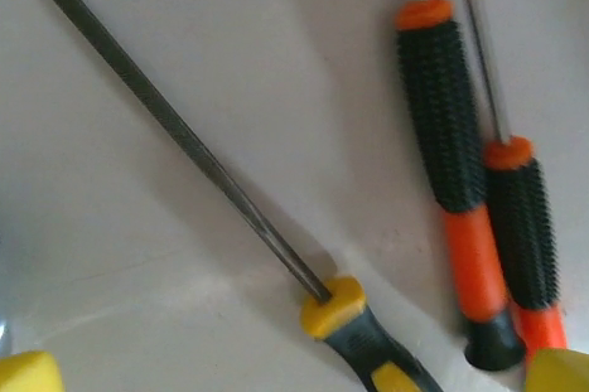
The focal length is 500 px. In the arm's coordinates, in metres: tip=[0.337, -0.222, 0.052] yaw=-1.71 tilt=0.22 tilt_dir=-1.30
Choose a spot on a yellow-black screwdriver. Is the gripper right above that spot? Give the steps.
Yellow-black screwdriver: pixel (385, 367)
Where the gripper would land: (266, 291)
Error right in the picture ≈ 0.028 m
Error up in the picture ≈ -0.018 m
Picture right, in the arm's axes = (cos(yaw), sin(yaw)) = (cos(-1.71), sin(-1.71)) = (-0.139, -0.990)
Picture up, in the arm's axes = (-sin(yaw), cos(yaw)) = (0.990, -0.139)
Move = error right × picture right + error up × picture up = 0.028 × (-0.139, -0.990) + (-0.018) × (0.990, -0.139) = (-0.022, -0.025) m
New position = tip + move = (0.337, -0.222) + (-0.022, -0.025) = (0.315, -0.247) m
Distance to move = √((-0.022)² + (-0.025)²) = 0.033 m
Lined up (within 0.02 m)? 0.033 ≥ 0.02, so no
